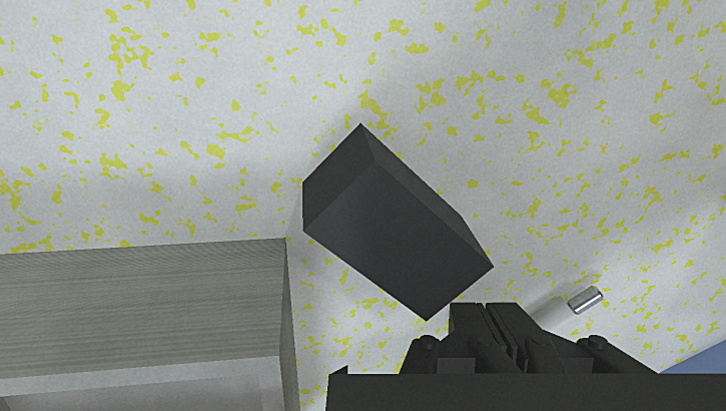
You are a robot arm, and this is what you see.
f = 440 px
how far between the block seen at column 391, row 226 and the tray seen at column 116, row 342
Answer in a sentence.

A string stretched from the block seen at column 391, row 226 to the tray seen at column 116, row 342 would measure 65 millimeters.

The plug seen at column 564, row 314 to the surface at column 254, row 393, how far? Answer in a sentence.

distance from the plug seen at column 564, row 314 to the surface at column 254, row 393 is roughly 110 millimeters

Estimate depth: the plug seen at column 564, row 314. Answer in a sentence.

The distance from the camera to the plug seen at column 564, row 314 is 147 millimeters.

When you look at this photo, can you tell me which of the two, the surface at column 565, row 247 or the block seen at column 391, row 226, is positioned farther away from the camera that took it? Answer in a sentence.

Given the surface at column 565, row 247 and the block seen at column 391, row 226, the farther one from the lens is the surface at column 565, row 247.

Who's closer to the camera, the surface at column 322, row 408 or the tray seen at column 116, row 342? Answer in a sentence.

Weighing the surface at column 322, row 408 against the tray seen at column 116, row 342 for camera distance, the nearer is the tray seen at column 116, row 342.

What's the depth of the surface at column 659, row 370 in this frame? Answer in a sentence.

The estimated depth of the surface at column 659, row 370 from the camera is 183 millimeters.

